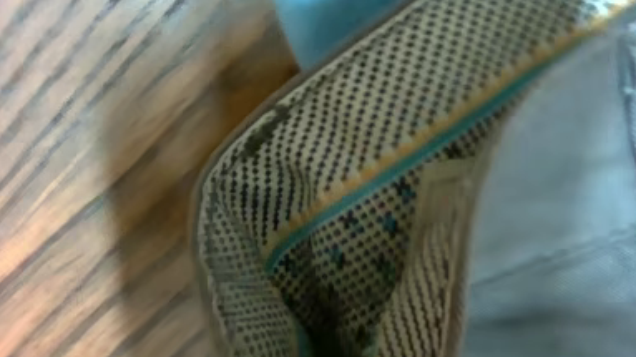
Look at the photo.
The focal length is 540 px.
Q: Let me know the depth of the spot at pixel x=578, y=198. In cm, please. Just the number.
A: 10.5
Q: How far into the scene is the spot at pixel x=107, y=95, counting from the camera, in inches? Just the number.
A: 4.1
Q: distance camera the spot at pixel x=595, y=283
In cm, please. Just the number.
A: 11.1
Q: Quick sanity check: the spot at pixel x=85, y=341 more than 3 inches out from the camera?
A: Yep
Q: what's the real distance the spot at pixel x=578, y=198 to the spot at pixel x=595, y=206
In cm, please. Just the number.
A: 0.4
